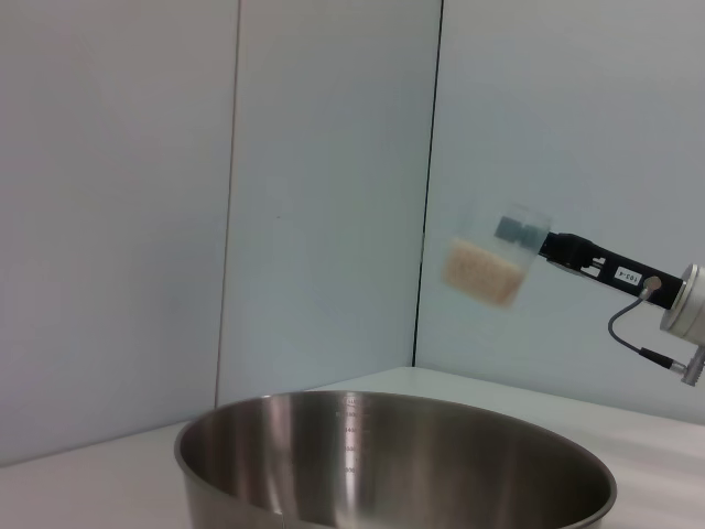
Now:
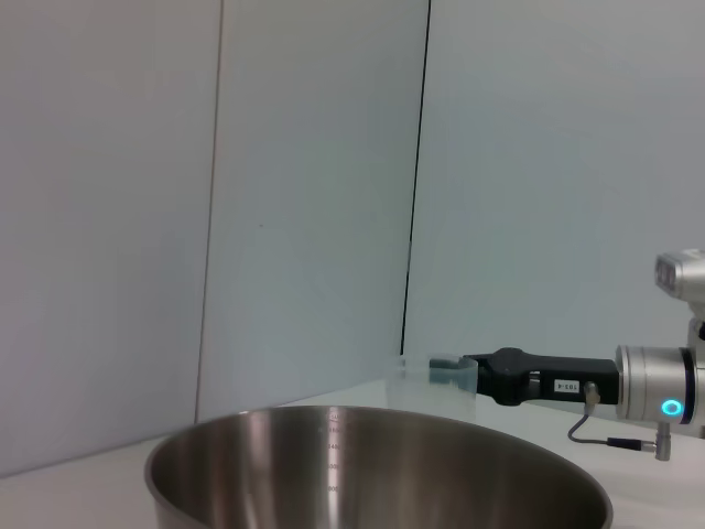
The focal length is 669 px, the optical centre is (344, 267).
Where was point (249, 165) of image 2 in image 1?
[267, 160]
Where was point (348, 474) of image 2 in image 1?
[365, 456]
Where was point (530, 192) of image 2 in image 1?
[542, 187]
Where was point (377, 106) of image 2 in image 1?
[392, 102]
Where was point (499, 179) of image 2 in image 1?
[512, 174]
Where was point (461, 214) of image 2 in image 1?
[473, 208]
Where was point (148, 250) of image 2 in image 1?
[171, 242]
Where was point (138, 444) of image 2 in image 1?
[156, 430]
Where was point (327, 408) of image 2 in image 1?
[344, 393]
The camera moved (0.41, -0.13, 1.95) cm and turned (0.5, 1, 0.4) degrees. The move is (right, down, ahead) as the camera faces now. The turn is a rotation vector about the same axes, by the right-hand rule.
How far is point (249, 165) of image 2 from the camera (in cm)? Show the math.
In image 1: (267, 160)
Lens distortion: small
With the camera's turn undone = (267, 160) rotated by (-0.5, -1, -0.4) degrees = (255, 166)
Shift in x = 255 - 249 = 6 px, too small to triangulate
Depth by eye ≈ 69.9 cm
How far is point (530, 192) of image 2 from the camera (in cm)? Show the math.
In image 1: (542, 187)
Lens distortion: small
With the camera's turn undone = (542, 187) rotated by (-0.5, -1, -0.4) degrees = (529, 192)
Shift in x = 529 - 530 = -1 px, too small to triangulate
Depth by eye ≈ 89.1 cm
